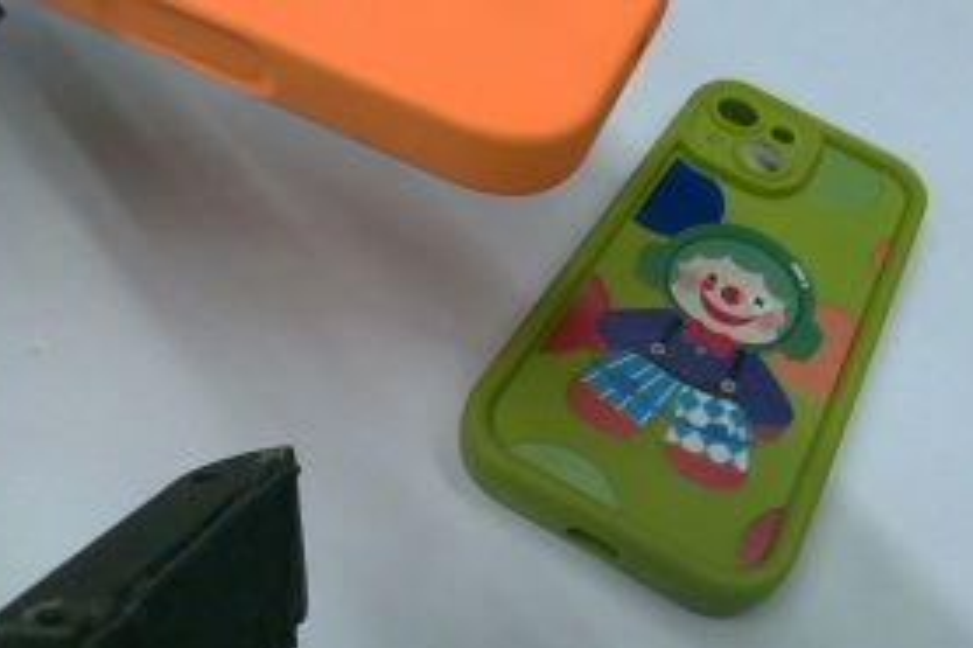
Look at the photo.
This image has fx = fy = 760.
[request] Width across the green clown phone case at pixel (656,415), please. No need to be exact. Tell me briefly.
[reply] Just about 3 inches.
[request] The orange case at pixel (474,85) or the green clown phone case at pixel (656,415), farther from camera? Answer in a sentence.
[reply] That would be the green clown phone case.
